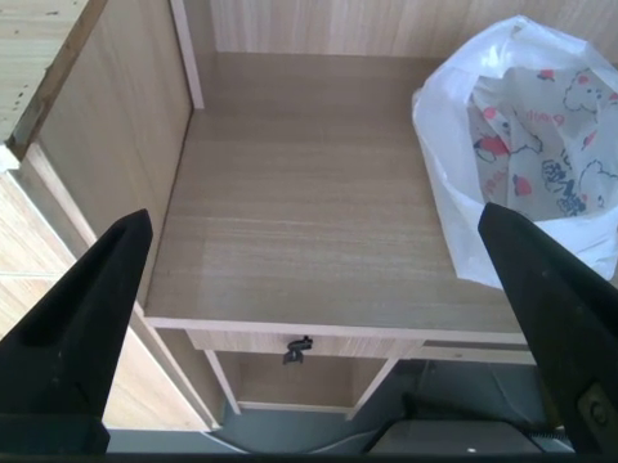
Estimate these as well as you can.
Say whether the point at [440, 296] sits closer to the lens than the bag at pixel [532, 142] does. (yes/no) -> yes
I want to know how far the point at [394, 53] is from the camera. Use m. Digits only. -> 0.686
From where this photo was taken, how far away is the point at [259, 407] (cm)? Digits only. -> 97.7
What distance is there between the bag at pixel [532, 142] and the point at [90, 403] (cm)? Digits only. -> 61.5
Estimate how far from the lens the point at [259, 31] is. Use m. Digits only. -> 0.653
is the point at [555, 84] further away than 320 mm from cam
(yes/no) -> yes
